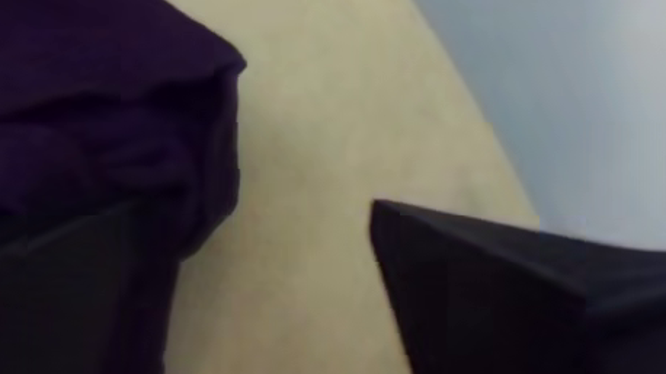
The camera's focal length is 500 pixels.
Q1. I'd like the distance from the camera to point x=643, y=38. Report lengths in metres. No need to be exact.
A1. Close to 0.27 m.

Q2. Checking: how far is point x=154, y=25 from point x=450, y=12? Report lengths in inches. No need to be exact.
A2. Around 11 in.

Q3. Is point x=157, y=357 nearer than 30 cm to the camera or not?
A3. Yes

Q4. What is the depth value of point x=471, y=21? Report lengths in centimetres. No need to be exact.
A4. About 35 cm.

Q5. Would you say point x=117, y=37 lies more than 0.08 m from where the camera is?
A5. Yes

